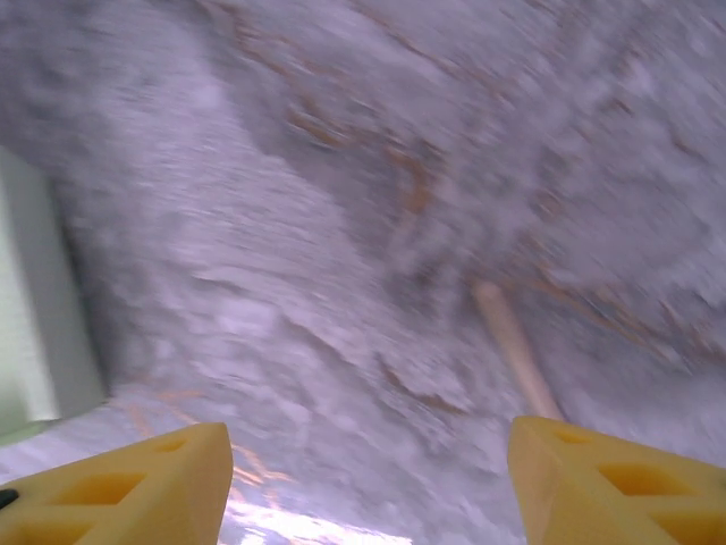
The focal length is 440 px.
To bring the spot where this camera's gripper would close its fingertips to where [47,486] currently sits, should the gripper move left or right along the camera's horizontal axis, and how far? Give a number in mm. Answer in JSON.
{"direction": "left", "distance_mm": 49}

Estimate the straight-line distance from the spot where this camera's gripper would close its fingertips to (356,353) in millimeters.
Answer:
80

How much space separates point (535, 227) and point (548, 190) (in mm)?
15

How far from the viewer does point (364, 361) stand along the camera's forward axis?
173 millimetres

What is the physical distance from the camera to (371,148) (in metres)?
0.176

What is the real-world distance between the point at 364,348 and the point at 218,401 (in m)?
0.063

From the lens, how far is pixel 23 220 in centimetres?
15.8

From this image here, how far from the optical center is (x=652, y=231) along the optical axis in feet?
0.541

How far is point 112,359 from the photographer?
0.183 m

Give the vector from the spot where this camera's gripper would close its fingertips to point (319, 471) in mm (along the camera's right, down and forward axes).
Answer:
(-19, 42, 79)

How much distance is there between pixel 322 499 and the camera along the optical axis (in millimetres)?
172

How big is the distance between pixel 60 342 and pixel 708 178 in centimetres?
24.6

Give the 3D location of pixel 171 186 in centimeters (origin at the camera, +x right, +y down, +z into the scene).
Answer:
(-8.0, -3.6, 18.3)

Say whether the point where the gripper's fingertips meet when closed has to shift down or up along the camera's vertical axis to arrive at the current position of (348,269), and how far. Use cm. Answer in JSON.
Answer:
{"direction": "up", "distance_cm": 3.7}

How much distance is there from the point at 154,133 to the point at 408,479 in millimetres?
174

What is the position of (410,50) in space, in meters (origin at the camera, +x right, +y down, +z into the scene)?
(0.018, -0.089, 0.176)

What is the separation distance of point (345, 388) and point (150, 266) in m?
0.095

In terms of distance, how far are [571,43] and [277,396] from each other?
180 millimetres

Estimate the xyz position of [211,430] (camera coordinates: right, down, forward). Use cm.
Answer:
(-3.0, 3.1, 8.6)

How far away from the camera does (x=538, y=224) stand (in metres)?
0.169

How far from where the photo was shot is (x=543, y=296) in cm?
16.8

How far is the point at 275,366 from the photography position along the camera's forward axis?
0.578ft
